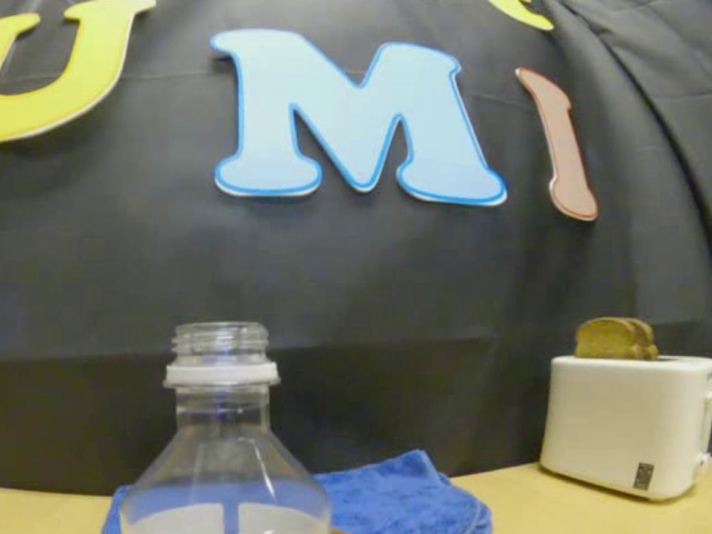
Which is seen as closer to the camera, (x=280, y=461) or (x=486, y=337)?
(x=280, y=461)

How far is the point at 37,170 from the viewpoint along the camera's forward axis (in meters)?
0.410

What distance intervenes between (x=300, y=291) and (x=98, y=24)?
0.538 meters

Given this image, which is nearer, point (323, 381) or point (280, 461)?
point (280, 461)

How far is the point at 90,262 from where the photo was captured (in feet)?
1.353

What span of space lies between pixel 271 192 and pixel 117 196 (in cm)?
17.4

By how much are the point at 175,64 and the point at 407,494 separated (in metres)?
0.652

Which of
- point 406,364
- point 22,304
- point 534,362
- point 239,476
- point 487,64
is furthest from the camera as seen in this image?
point 487,64

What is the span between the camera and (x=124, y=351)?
40.9cm

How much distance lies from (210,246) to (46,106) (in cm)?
31.0

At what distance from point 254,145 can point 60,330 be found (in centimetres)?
33.0

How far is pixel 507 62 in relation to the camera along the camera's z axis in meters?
0.748

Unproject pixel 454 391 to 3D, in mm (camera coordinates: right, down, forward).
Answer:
(133, 170, 535)

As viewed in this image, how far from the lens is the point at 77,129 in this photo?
43.7 cm

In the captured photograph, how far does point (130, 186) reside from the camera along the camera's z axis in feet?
1.457

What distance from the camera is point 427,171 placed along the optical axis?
578 mm

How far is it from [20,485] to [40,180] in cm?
43.0

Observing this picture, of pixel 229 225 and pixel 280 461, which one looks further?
pixel 229 225

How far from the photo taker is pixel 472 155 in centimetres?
62.4

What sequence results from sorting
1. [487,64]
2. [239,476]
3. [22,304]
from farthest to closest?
[487,64] → [22,304] → [239,476]

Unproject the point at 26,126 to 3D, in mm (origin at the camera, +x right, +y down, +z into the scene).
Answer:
(-380, -227, 414)

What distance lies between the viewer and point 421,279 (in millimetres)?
540

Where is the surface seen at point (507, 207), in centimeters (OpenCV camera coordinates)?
(22.8, -10.5, 62.7)
